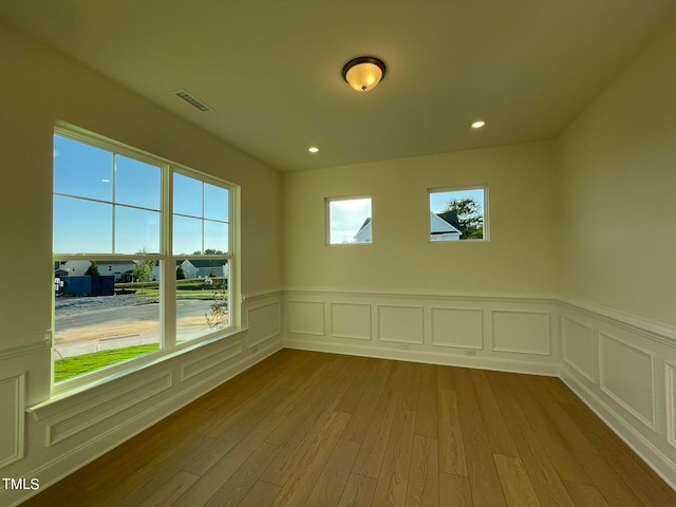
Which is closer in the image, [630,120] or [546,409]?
[630,120]

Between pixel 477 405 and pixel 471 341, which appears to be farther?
pixel 471 341

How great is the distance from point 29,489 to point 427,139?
4213 millimetres

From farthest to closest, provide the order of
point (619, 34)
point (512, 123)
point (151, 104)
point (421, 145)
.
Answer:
point (421, 145)
point (512, 123)
point (151, 104)
point (619, 34)

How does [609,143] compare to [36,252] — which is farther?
[609,143]

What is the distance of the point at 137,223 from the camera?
2297mm

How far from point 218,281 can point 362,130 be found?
2.38 metres

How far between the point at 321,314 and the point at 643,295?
328cm

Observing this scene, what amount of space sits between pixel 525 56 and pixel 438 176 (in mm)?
1751

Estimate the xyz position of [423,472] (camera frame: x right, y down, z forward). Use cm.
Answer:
(55, 142, 172)

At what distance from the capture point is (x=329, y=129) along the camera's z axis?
9.27ft

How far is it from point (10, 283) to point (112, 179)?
0.97 m

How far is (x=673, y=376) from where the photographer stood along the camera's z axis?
165 centimetres

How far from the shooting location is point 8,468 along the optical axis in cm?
150

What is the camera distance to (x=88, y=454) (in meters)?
1.83

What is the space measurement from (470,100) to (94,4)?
102 inches

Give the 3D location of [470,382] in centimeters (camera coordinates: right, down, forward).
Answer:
(146, 143, 293)

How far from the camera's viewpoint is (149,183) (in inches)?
94.7

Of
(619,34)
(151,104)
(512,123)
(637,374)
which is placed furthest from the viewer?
(512,123)

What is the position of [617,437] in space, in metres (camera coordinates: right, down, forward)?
(2.14, 1.41, 2.03)

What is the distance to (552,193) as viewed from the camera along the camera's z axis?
123 inches

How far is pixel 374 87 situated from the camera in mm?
2104

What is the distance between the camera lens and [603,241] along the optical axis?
7.54ft
